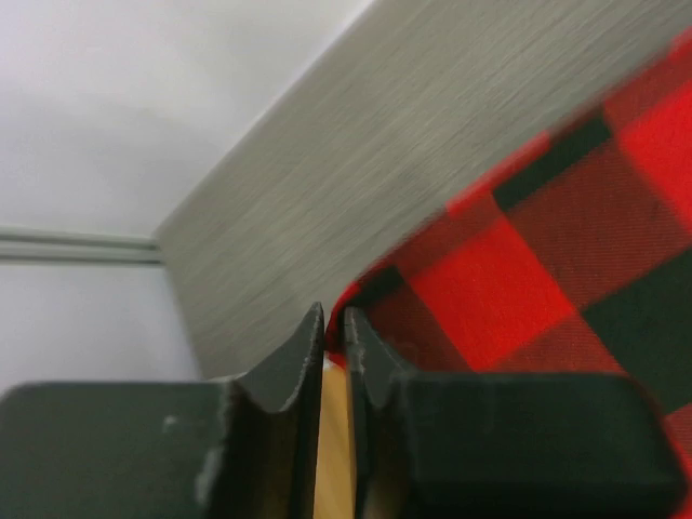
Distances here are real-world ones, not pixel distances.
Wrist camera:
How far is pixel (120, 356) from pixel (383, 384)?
The segment joining pixel (120, 356) and pixel (383, 384) has a length of 46.7 centimetres.
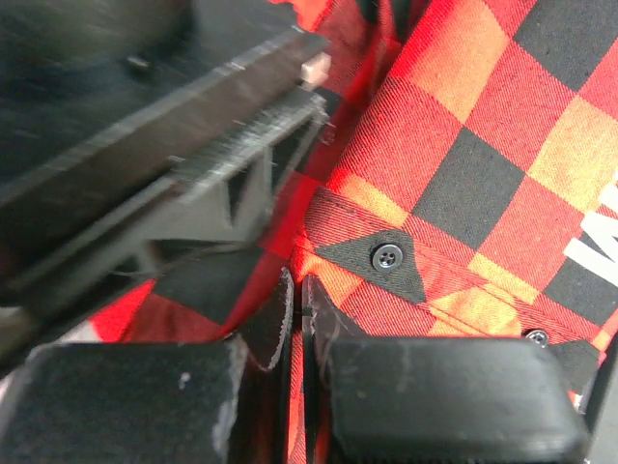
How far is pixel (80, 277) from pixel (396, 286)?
The segment joining pixel (80, 277) and pixel (396, 286) has a length of 11.9 centimetres.
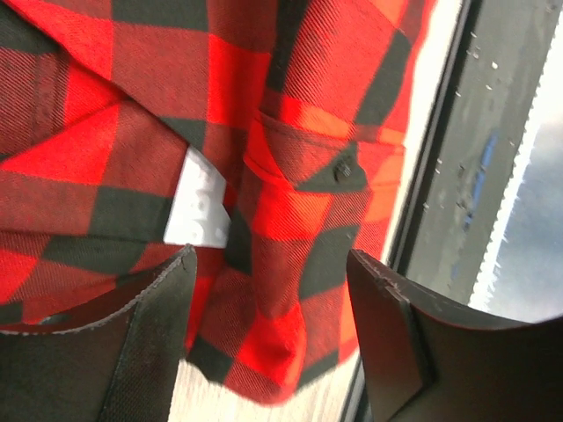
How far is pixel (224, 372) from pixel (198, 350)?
The segment joining pixel (224, 372) and pixel (198, 350) has a length of 1.9 centimetres.
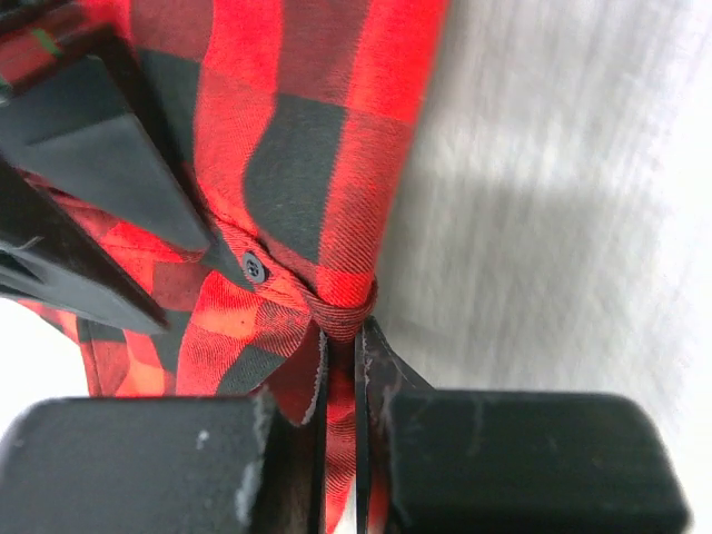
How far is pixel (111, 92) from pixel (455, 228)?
The segment joining pixel (111, 92) and pixel (455, 228) has a length of 12.4 centimetres.
